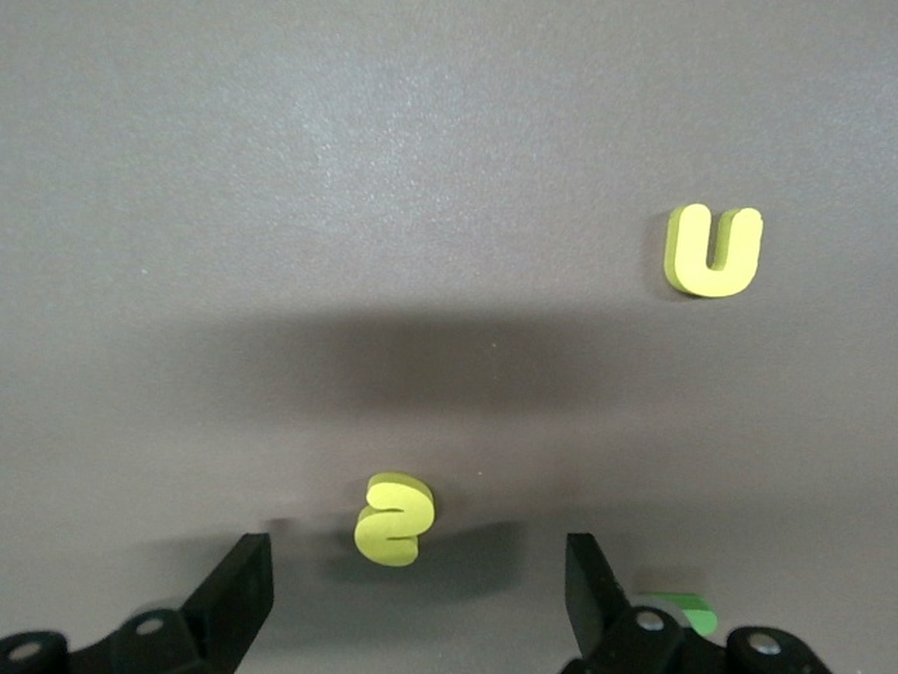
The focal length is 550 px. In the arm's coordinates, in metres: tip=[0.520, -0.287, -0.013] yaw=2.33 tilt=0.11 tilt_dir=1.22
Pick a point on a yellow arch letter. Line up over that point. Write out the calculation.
Yellow arch letter: pixel (721, 254)
Going straight down, the gripper lands at: (419, 548)
Offset right in the picture ≈ 0.085 m
Offset up in the picture ≈ 0.087 m
Picture right, in the arm's axes = (cos(yaw), sin(yaw)) = (cos(2.33), sin(2.33)) = (-0.688, 0.725)
Picture up, in the arm's axes = (-sin(yaw), cos(yaw)) = (-0.725, -0.688)
Move = offset right × picture right + offset up × picture up = 0.085 × (-0.688, 0.725) + 0.087 × (-0.725, -0.688) = (-0.122, 0.002) m
Target = tip + move = (0.520, -0.287) + (-0.122, 0.002) = (0.398, -0.285) m
Length of the move = √((-0.122)² + 0.002²) = 0.122 m
Lined up to begin with (within 0.02 m)? 0.122 ≥ 0.02, so no
